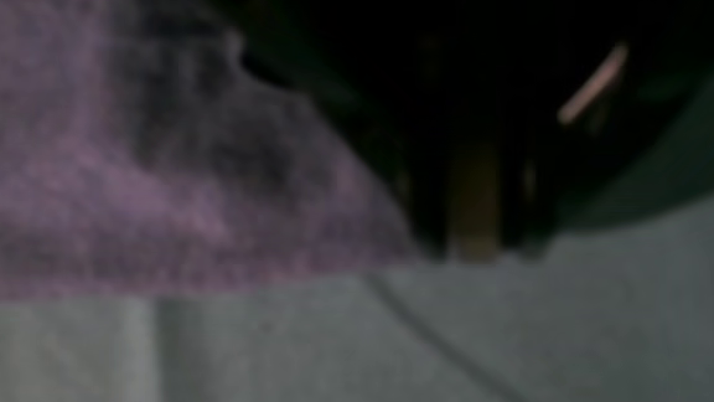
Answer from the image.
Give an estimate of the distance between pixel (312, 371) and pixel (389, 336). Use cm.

Approximately 2.0 cm.

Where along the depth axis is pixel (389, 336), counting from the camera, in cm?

Approximately 12.8 cm.

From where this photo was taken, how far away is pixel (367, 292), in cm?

Approximately 13.2 cm.

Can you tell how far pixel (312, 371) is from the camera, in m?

Approximately 0.138 m.

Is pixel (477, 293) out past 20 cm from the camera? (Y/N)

N.

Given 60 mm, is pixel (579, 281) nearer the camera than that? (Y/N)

N.

